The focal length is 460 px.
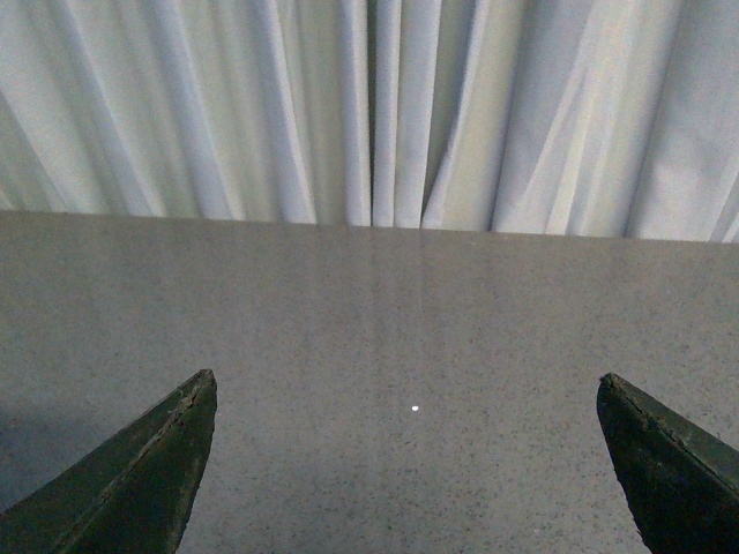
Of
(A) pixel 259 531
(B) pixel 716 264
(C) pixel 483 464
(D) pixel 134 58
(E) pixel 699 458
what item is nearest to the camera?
(E) pixel 699 458

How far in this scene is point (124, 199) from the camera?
2.468 feet

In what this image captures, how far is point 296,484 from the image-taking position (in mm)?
333

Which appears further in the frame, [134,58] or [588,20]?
[134,58]

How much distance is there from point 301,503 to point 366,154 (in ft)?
1.51

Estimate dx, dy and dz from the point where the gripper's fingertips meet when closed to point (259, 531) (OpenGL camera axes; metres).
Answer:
(-0.082, -0.143, -0.204)

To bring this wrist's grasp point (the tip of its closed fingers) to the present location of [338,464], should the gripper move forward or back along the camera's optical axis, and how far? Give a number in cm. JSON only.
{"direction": "forward", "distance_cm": 24.5}

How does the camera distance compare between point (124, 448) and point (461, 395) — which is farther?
point (461, 395)

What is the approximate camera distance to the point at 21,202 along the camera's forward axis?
782 mm

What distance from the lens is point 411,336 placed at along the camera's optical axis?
1.552 ft

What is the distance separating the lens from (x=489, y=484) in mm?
329

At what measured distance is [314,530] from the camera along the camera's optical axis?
30.4 cm

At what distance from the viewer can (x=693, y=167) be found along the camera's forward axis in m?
0.55

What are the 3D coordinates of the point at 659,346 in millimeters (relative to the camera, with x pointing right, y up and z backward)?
(285, -63, -448)

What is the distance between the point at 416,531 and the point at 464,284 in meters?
0.31

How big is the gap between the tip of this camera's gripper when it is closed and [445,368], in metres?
0.34

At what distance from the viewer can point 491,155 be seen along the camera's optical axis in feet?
2.02

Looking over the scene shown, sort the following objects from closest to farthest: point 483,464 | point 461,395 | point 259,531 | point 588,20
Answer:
point 259,531 → point 483,464 → point 461,395 → point 588,20

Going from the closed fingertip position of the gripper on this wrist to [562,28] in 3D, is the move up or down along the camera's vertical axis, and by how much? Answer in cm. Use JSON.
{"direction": "up", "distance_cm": 29.1}

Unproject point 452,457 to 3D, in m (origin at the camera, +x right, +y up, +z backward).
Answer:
(0.063, -0.133, -0.349)

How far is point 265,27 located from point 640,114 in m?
0.47

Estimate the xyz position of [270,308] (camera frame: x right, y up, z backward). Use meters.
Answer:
(-0.112, -0.030, -0.522)

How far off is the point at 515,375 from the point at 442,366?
0.07m

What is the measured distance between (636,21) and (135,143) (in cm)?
67.8

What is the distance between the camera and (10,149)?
2.358 feet

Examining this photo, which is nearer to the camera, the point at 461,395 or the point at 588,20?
the point at 461,395

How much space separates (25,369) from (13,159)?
1.538 feet
